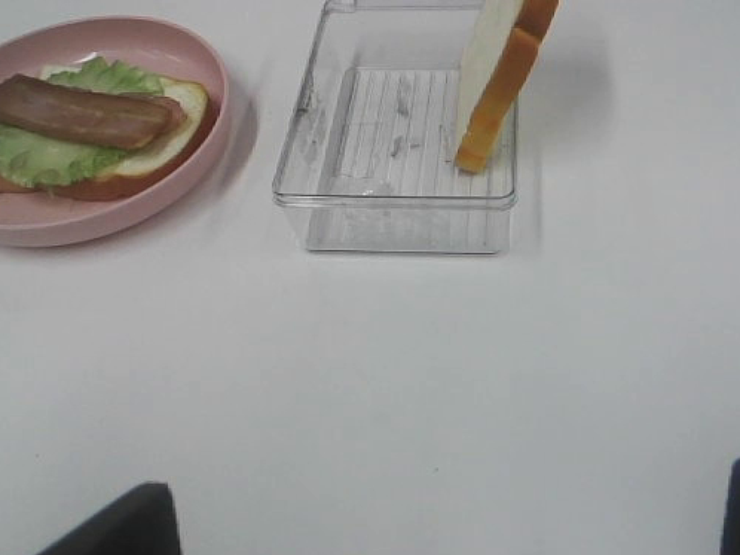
- Once the photo is flipped left to right, which side of the frame holds the bread slice at (x=500, y=58), right or left?
= left
- With pixel columns counted from the left edge, is the plate at (x=11, y=219)'s column minus the centre column positive or negative?
= negative
- Which side of the frame should the arm head for if it wants to touch the plate at (x=11, y=219): left or right?
= left
